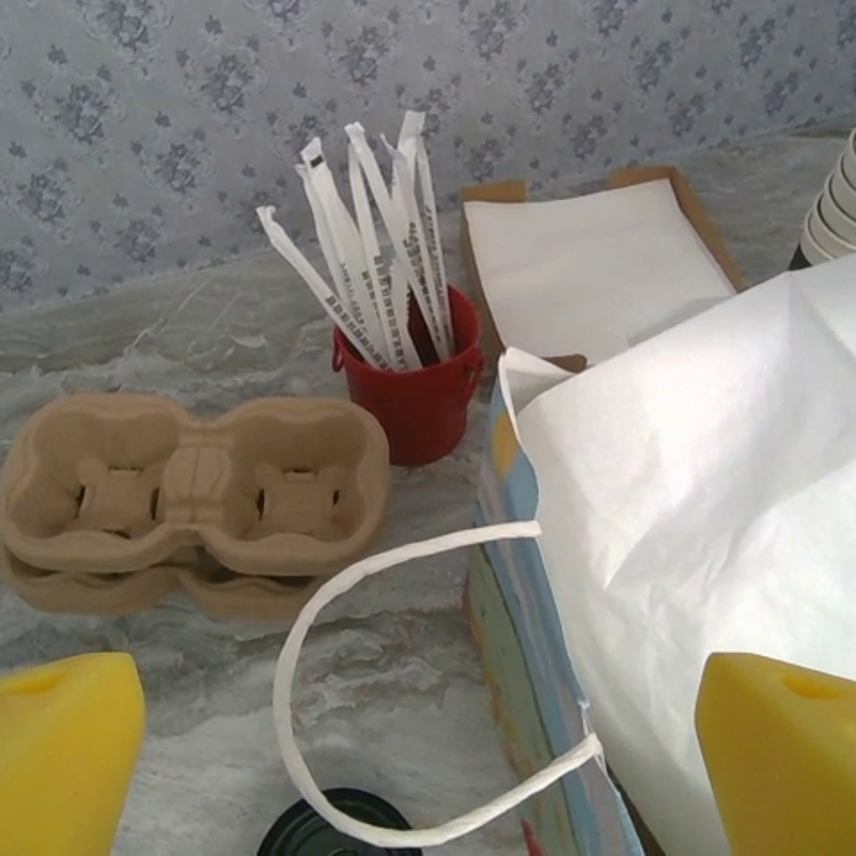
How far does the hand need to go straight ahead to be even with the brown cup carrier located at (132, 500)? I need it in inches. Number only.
11.5

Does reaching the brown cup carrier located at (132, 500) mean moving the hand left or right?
left

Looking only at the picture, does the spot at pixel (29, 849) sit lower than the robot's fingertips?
yes

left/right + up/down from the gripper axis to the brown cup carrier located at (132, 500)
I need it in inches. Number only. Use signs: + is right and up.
-6.7, -5.9

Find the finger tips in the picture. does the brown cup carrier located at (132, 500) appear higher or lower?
higher

